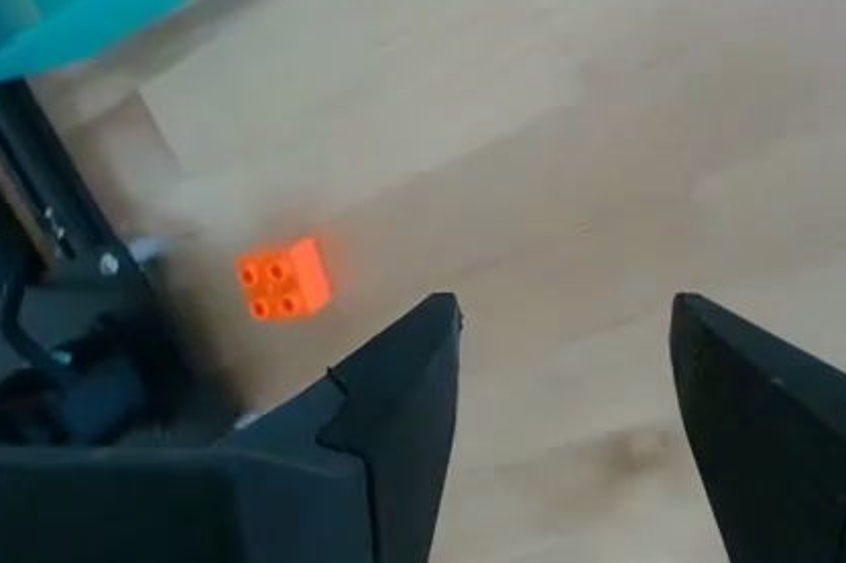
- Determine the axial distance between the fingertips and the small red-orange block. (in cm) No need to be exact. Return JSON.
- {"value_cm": 18}
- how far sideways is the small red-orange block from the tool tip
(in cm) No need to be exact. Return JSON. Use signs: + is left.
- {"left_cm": 11}
